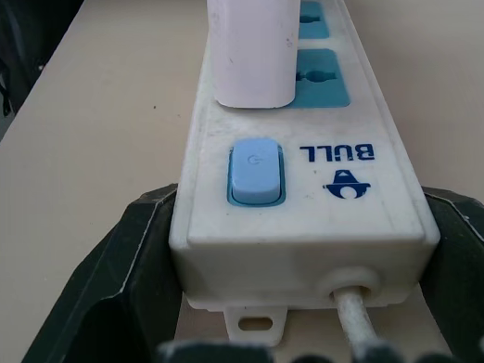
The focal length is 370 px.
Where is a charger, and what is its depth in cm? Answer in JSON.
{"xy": [255, 22], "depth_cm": 8.5}
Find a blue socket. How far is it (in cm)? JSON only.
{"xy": [321, 90], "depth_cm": 10.5}
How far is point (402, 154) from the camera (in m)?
0.088
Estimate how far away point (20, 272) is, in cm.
10.5
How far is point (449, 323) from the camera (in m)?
0.074
